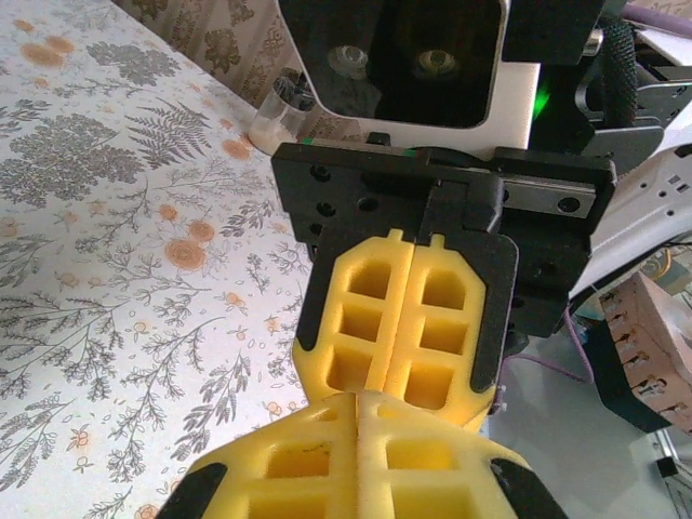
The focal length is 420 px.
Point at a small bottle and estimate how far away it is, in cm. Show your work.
Position in the image: (282, 114)
Endpoints: (262, 102), (303, 122)
Size in pixels = √((303 - 262)² + (122 - 102)²) = 46 px
True size ≈ 6.2 cm
Distance = focal length × true size / size in pixels = 420 × 6.2 / 46 = 56.6 cm
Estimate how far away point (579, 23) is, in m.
0.078
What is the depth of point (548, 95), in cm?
19.5
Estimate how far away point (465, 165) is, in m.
0.133
